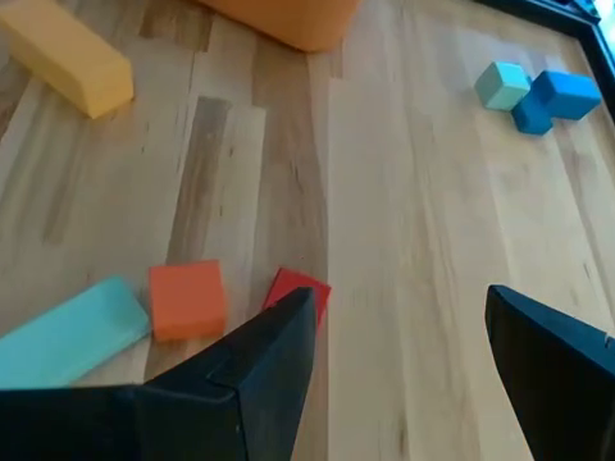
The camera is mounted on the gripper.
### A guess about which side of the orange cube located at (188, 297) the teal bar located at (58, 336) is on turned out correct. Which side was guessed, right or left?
left

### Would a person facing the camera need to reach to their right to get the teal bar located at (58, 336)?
yes

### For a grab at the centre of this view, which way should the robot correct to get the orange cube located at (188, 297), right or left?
left

